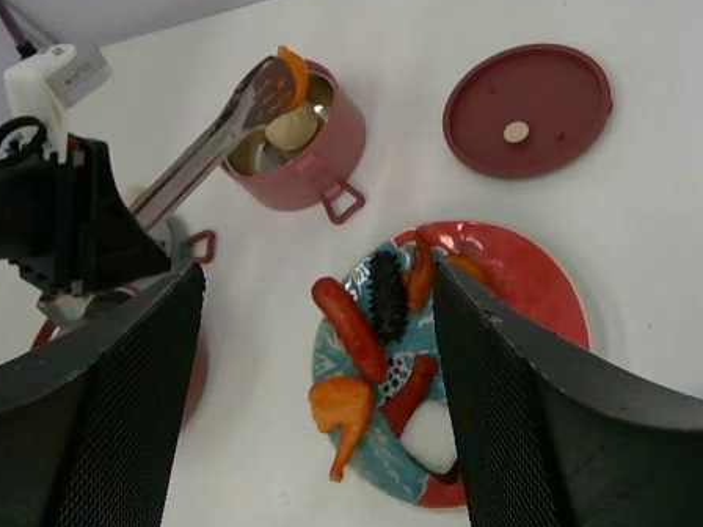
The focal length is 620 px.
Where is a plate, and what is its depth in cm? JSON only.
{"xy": [524, 275], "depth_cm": 45.7}
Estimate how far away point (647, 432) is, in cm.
5.1
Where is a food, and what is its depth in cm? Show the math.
Pixel: (364, 347)
Opposite edges: (321, 280), (383, 378)
Size in the image = √((383 - 321)² + (378 - 280)²) = 116 px
Actual size ≈ 9.1 cm
Depth = focal length × actual size / size in the image = 620 × 9.1 / 116 = 48.6 cm
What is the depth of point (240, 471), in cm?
50.8
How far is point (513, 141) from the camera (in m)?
0.528
